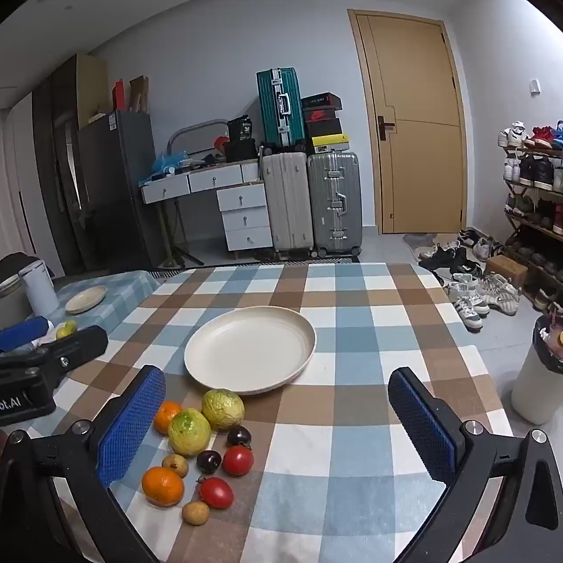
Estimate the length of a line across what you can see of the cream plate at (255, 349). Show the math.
Physical size ≈ 19.6 cm
Edges: (184, 359), (315, 342)
Apparent size = √((315 − 184)² + (359 − 342)²) = 132 px
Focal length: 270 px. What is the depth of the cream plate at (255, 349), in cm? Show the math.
Depth = focal length × physical size / apparent size = 270 × 19.6 / 132 = 40.1 cm
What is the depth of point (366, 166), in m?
2.088
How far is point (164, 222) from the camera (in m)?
2.226
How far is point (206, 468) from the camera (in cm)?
23.0
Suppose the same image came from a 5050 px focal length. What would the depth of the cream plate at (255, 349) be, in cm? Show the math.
Depth = focal length × physical size / apparent size = 5050 × 19.6 / 132 = 749.8 cm
